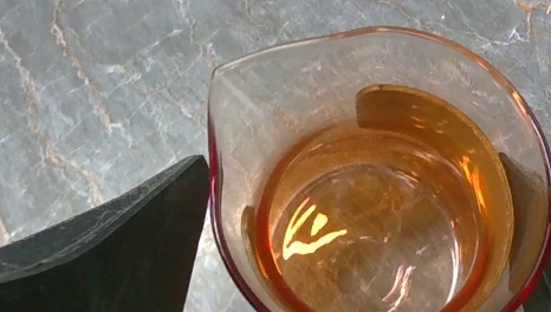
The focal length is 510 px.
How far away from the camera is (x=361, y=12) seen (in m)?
0.27

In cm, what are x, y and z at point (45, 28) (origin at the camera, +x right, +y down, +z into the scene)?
(-12.0, -6.8, 28.7)

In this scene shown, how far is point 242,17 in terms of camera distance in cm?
27.4

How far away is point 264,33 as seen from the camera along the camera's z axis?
269mm

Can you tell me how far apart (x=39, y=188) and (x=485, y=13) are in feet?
0.78

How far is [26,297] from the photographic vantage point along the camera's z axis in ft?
0.25

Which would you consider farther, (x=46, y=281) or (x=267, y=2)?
(x=267, y=2)

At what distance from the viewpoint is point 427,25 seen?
0.26m

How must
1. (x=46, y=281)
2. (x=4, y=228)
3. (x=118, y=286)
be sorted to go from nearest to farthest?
(x=46, y=281) → (x=118, y=286) → (x=4, y=228)

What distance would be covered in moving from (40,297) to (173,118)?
0.606 feet

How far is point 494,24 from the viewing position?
9.93 inches

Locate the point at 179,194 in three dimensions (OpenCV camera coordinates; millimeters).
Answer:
(-23, 9, 133)

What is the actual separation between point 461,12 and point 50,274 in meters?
0.24

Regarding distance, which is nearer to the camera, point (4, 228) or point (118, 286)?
point (118, 286)

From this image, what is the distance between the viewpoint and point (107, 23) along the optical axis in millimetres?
283

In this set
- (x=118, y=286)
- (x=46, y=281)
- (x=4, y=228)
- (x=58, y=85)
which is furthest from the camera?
(x=58, y=85)

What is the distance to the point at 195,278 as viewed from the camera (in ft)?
0.76

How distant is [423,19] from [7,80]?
216mm

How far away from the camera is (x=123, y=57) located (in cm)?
27.5

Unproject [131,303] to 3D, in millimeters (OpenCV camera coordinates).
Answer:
(-27, 28, 108)

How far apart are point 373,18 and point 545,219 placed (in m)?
0.18
